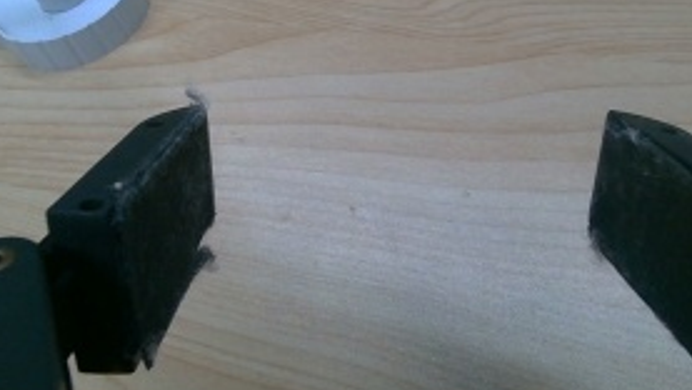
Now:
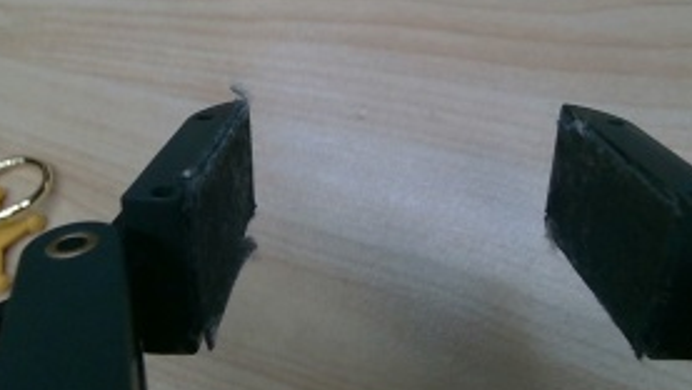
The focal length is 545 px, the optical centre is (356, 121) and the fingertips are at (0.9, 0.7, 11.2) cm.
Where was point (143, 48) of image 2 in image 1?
[88, 159]
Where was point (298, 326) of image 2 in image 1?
out of view
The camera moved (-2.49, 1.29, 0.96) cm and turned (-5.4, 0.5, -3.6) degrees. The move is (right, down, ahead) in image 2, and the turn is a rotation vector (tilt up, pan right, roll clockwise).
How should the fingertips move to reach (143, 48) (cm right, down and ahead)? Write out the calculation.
Match in image 1: (88, 159)
Lens distortion: small
Corrected for the turn = (88, 159) rotated by (5.4, -0.5, 3.6) degrees = (82, 91)
Parallax in x = 82 − 143 = -61 px
Pixels from centre = 82 − 356 = -274 px
Depth = (focal length × move right − pixels from centre × move ahead) ÷ parallax = (545 × (-2.49) − (-274) × 0.96) ÷ (-61) = (-1357.05 − (-263.04)) ÷ (-61) = -1094.01 ÷ (-61) = 17.9 cm
Right of the camera = (x − centre x) × depth ÷ focal length = (143 − 356) × 17.9 ÷ 545 = -7.0 cm
Down from the camera = (y − centre y) × depth ÷ focal length = (48 − 121) × 17.9 ÷ 545 = -2.4 cm
Offset = (right, down, depth) − fingertips = (-7.0, -2.4, 17.9) − (0.9, 0.7, 11.2) = (-7.9, -3.1, 6.7) cm
Between the fingers? no
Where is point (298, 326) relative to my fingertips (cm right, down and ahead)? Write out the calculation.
Match in image 1: out of view, so can't triangulate
Estimated depth ≈ 12.3 cm
Right of the camera = (x − centre x) × depth ÷ focal length = (298 − 356) × 12.3 ÷ 545 = -1.3 cm
Down from the camera = (y − centre y) × depth ÷ focal length = (326 − 121) × 12.3 ÷ 545 = 4.6 cm
Offset = (right, down, depth) − fingertips = (-1.3, 4.6, 12.3) − (0.9, 0.7, 11.2) = (-2.2, 3.9, 1.1) cm
Between the fingers? no
